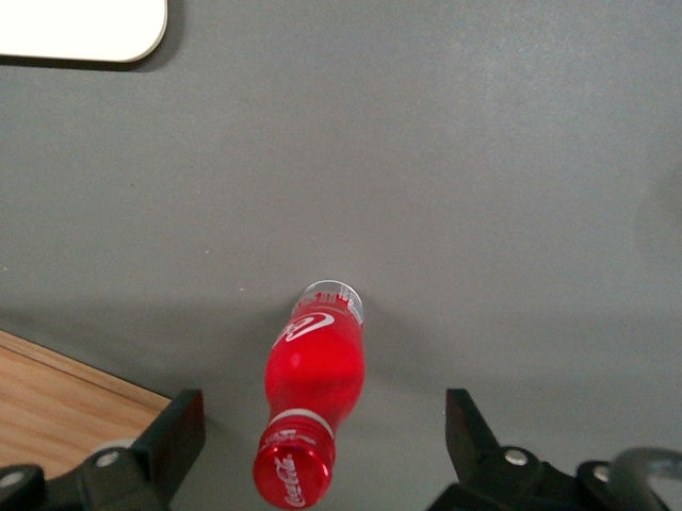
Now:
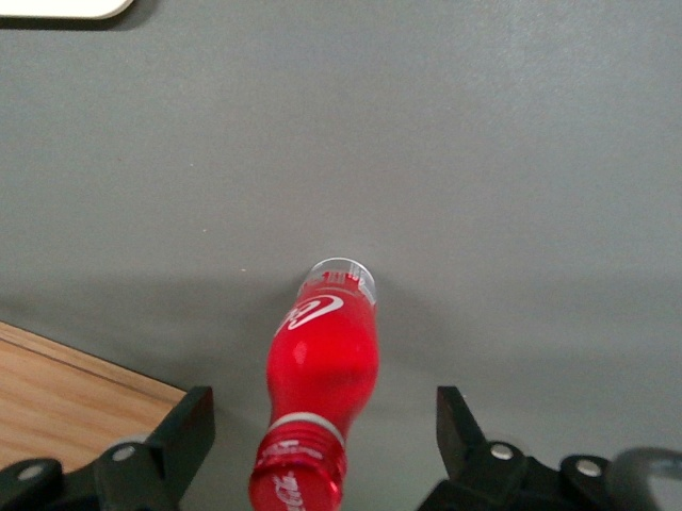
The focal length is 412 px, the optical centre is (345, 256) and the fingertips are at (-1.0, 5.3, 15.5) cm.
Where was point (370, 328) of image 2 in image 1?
[358, 342]
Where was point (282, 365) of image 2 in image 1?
[280, 371]
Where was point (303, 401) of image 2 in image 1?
[299, 400]
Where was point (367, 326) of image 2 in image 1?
[355, 340]
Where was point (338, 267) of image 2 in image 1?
[329, 289]
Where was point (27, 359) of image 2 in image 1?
[33, 368]
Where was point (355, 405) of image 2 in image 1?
[344, 406]
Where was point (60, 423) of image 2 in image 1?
[64, 428]
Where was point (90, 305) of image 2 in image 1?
[93, 319]
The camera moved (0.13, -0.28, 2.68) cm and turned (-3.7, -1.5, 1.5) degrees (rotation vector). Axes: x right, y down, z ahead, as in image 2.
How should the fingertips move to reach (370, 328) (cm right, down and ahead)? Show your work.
In image 1: (358, 342)
Lens distortion: small
Without the rotation = (358, 342) rotated by (3.7, 1.5, -1.5) degrees = (370, 314)
Disparity in y = 314 − 328 = -14 px
Pixels from centre = 314 − 256 = 58 px
Depth = (focal length × move down − pixels from centre × move ahead) / disparity = (412 × (-0.28) − 58 × 2.68) / (-14) = (-115.36 − 155.44) / (-14) = -270.8 / (-14) = 19.3 cm
Right of the camera = (x − centre x) × depth / focal length = (370 − 345) × 19.3 / 412 = 1.2 cm
Down from the camera = (y − centre y) × depth / focal length = (328 − 256) × 19.3 / 412 = 3.4 cm
From the fingertips = (right, down, depth) − fingertips = (1.2, 3.4, 19.3) − (-1.0, 5.3, 15.5) = (2.2, -1.9, 3.8) cm
Between the fingers? no
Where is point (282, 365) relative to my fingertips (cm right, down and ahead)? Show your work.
In image 1: (280, 371)
Lens distortion: small
Without the rotation = (280, 371) rotated by (3.7, 1.5, -1.5) degrees = (295, 344)
Disparity in y = 344 − 365 = -21 px
Pixels from centre = 344 − 256 = 88 px
Depth = (focal length × move down − pixels from centre × move ahead) / disparity = (412 × (-0.28) − 88 × 2.68) / (-21) = (-115.36 − 235.84) / (-21) = -351.2 / (-21) = 16.7 cm
Right of the camera = (x − centre x) × depth / focal length = (282 − 345) × 16.7 / 412 = -2.6 cm
Down from the camera = (y − centre y) × depth / focal length = (365 − 256) × 16.7 / 412 = 4.4 cm
From the fingertips = (right, down, depth) − fingertips = (-2.6, 4.4, 16.7) − (-1.0, 5.3, 15.5) = (-1.6, -0.9, 1.2) cm
Between the fingers? maybe
